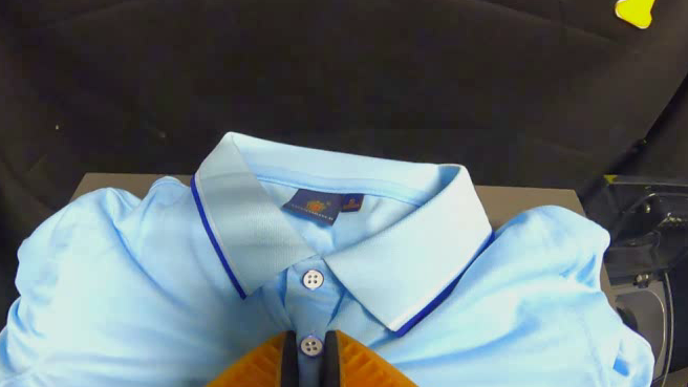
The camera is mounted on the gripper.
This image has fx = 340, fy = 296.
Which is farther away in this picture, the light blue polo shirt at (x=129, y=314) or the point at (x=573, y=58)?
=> The point at (x=573, y=58).
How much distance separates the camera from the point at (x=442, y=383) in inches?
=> 5.2 inches.
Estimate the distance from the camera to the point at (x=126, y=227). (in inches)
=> 7.6 inches.
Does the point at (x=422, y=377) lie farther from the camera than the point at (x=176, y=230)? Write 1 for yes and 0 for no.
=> 0
